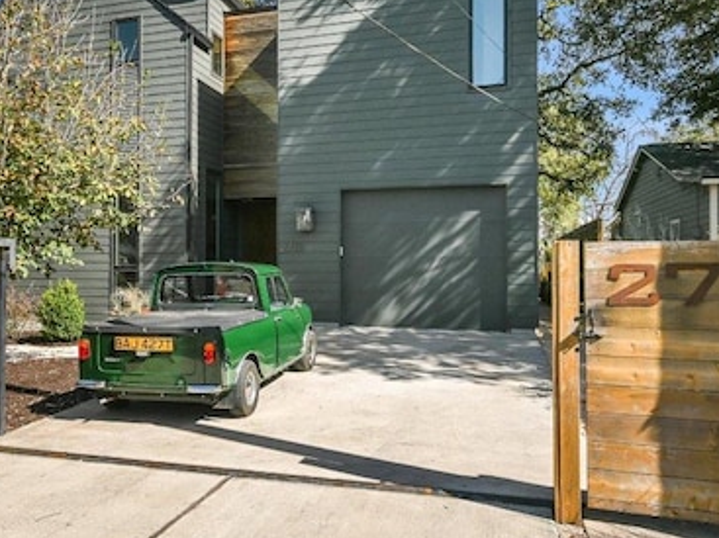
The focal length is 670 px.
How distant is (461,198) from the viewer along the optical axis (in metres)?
12.2

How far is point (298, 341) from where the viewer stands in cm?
775

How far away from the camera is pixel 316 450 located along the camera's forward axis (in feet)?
16.6

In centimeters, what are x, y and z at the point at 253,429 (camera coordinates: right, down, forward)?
(-90, 136, 563)

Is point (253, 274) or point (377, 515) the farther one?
point (253, 274)

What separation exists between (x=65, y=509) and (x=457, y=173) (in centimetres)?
956

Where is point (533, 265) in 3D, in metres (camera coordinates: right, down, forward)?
(2.86, -0.08, 11.87)

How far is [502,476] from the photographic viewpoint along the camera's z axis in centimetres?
464

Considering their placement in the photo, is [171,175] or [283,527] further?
[171,175]

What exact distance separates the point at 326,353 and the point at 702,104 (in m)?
13.3

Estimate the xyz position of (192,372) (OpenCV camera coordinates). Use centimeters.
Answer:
(-139, 87, 548)

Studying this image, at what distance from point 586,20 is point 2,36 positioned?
1540 centimetres

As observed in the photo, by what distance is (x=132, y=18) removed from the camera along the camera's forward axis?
12.9 metres

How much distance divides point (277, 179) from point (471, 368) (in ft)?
22.4

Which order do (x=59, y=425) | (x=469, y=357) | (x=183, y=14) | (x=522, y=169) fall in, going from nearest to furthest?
(x=59, y=425)
(x=469, y=357)
(x=522, y=169)
(x=183, y=14)

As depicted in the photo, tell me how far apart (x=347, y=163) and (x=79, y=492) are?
30.8 feet

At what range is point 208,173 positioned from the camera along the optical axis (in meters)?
13.9

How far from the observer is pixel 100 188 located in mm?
6532

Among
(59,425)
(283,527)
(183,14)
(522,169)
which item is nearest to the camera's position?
(283,527)

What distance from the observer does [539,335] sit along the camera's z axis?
1184 cm

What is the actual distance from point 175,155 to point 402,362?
21.1 ft

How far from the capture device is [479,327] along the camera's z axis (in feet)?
40.0

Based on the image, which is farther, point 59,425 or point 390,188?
point 390,188
